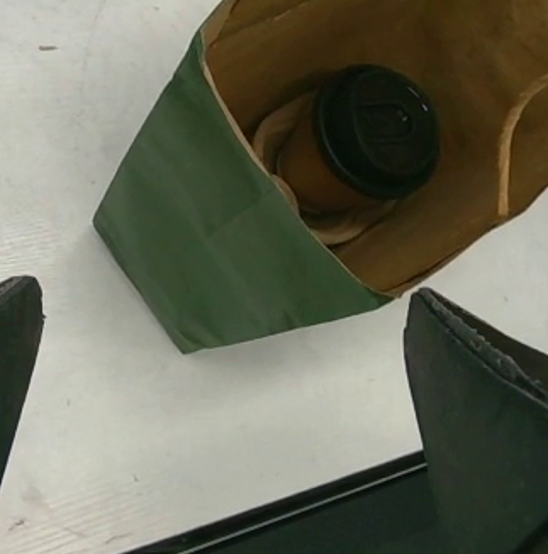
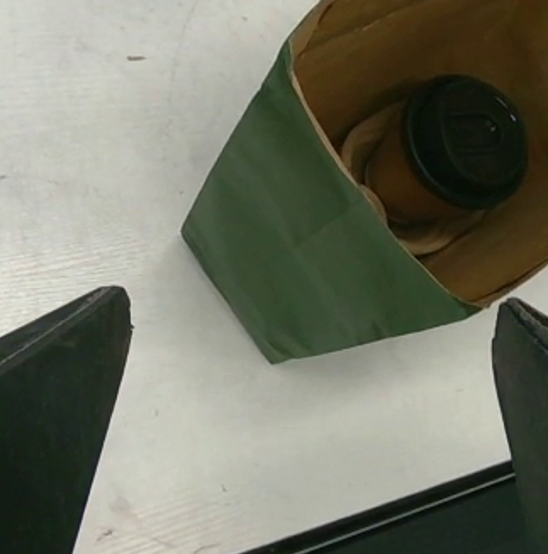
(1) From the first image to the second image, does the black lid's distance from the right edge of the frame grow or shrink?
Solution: Shrink.
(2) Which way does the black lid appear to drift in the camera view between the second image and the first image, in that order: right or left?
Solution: Left.
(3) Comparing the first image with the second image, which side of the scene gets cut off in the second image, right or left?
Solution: Right.
